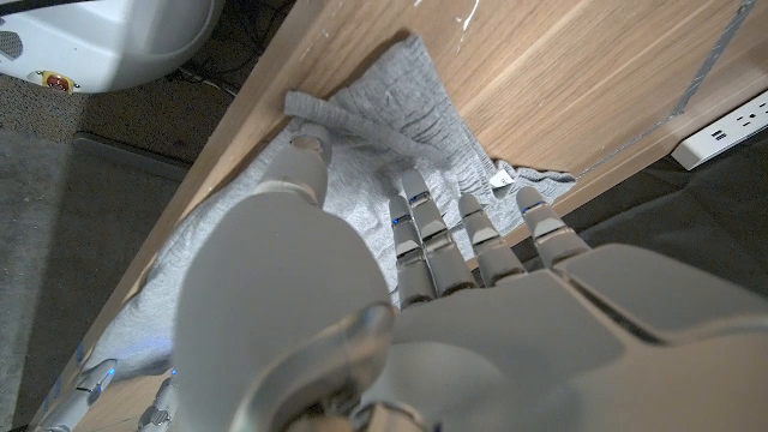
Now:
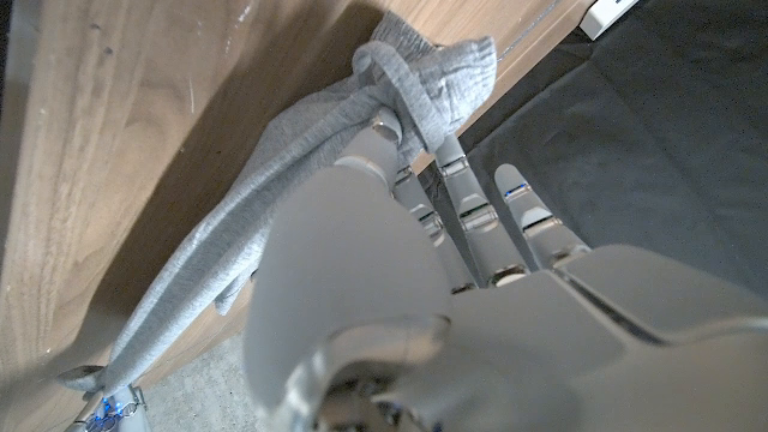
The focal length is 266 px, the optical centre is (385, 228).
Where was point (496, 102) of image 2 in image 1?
[569, 213]
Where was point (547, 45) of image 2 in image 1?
[632, 168]
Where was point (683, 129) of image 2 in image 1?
out of view
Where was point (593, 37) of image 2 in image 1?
[688, 168]
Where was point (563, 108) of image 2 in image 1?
[651, 233]
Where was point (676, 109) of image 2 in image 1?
out of view
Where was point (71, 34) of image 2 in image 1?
[246, 145]
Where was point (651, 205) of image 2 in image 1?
out of view
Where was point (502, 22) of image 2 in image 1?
[583, 148]
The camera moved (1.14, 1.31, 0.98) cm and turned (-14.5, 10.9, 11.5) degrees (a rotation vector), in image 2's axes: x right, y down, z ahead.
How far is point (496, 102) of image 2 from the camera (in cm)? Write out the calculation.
Same point in image 1: (569, 213)
Lens distortion: small, but non-square pixels can throw off triangulation
Estimated depth ≈ 68.3 cm
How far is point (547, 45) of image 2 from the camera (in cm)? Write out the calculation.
Same point in image 1: (632, 168)
Lens distortion: small, but non-square pixels can throw off triangulation
Estimated depth ≈ 55.7 cm
